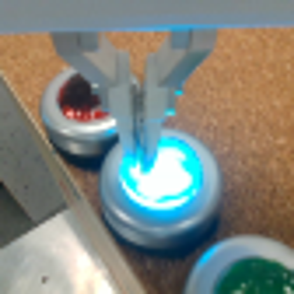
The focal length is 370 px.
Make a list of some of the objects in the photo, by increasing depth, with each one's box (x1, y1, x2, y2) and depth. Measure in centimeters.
1. glowing blue push light: [119, 136, 203, 210], 19.0 cm
2. red push light: [60, 74, 108, 122], 23.1 cm

